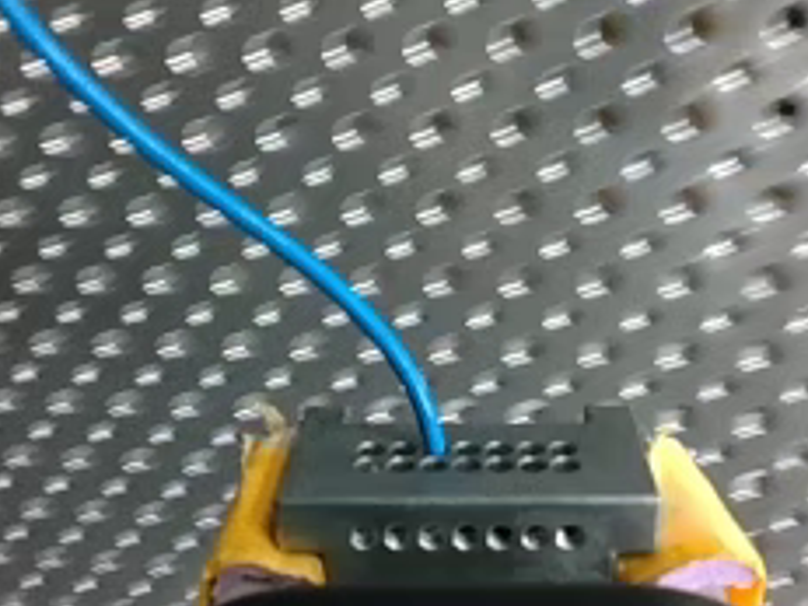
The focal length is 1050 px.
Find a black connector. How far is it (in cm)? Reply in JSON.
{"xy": [466, 509], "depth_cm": 11.2}
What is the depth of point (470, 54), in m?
0.245
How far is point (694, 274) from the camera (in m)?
0.261
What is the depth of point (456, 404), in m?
0.291
